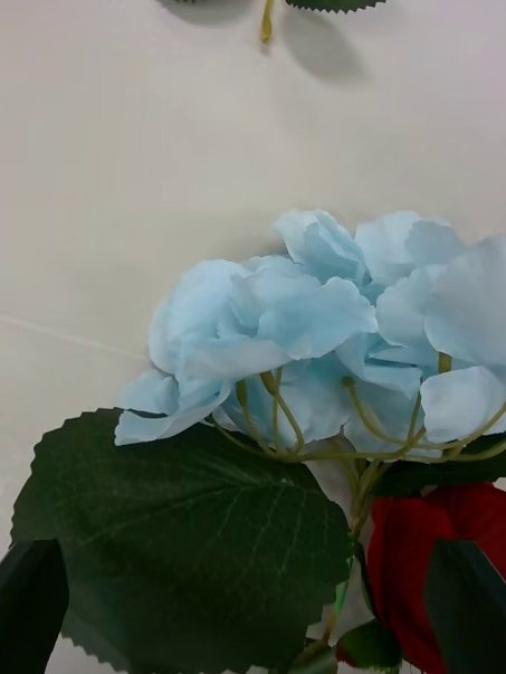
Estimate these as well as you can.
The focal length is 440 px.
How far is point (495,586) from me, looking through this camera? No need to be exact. Looks like 8 centimeters.
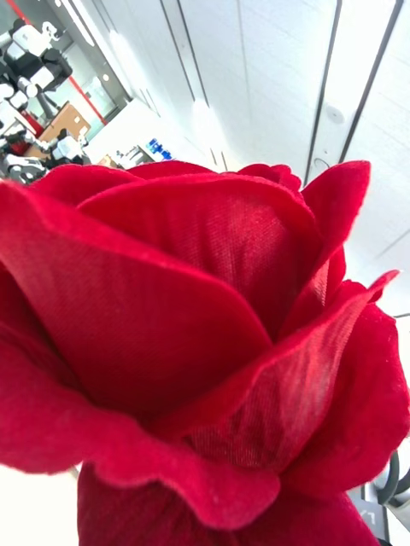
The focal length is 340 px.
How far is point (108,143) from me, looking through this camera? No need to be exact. Looks like 641 centimeters.
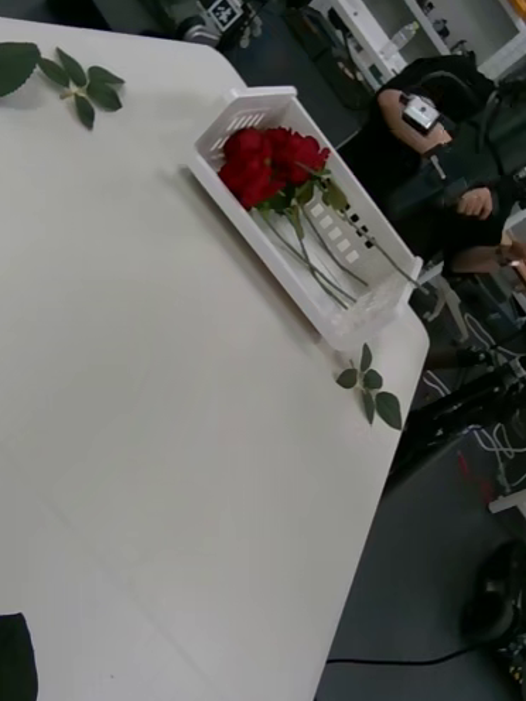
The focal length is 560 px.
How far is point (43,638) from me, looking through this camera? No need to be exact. Looks like 35 centimeters.
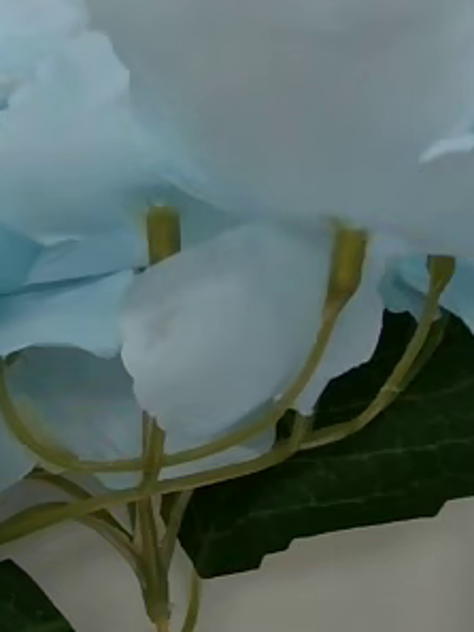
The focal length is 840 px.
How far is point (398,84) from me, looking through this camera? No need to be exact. Looks like 8 centimeters.
